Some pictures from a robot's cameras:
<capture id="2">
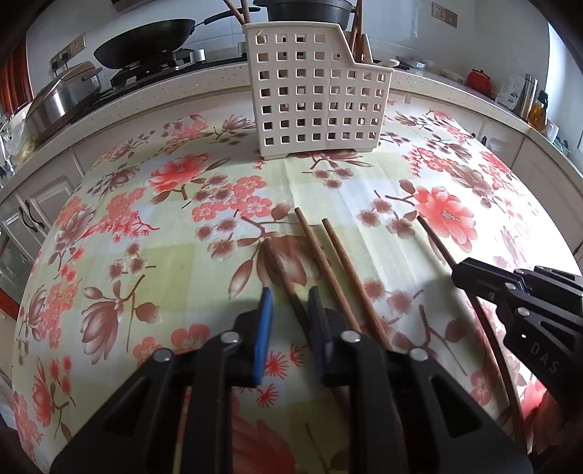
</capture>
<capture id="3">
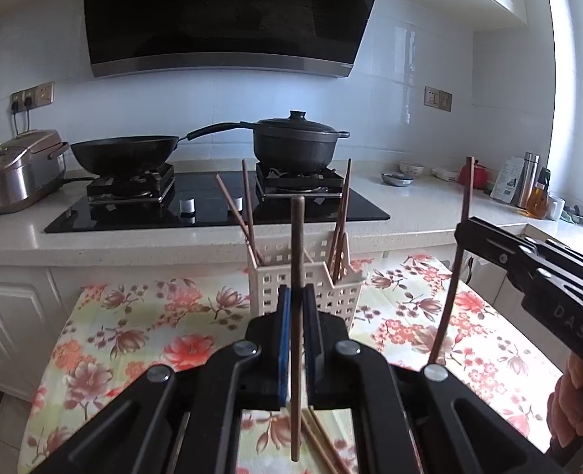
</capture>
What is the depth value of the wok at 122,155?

approx. 528 millimetres

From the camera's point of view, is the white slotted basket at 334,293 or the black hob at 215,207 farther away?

the black hob

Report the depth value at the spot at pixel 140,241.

approx. 461 millimetres

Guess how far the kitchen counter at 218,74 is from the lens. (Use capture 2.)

approx. 270 millimetres

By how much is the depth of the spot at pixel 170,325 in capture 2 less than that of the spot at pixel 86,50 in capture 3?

539 millimetres

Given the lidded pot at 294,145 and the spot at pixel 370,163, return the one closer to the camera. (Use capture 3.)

the lidded pot at 294,145

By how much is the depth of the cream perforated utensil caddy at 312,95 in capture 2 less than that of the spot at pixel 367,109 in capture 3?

841 millimetres

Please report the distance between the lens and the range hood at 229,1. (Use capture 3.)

approx. 586 millimetres

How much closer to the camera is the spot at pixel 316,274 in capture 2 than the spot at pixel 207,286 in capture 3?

358 millimetres

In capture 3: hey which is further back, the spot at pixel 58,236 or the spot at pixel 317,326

the spot at pixel 58,236

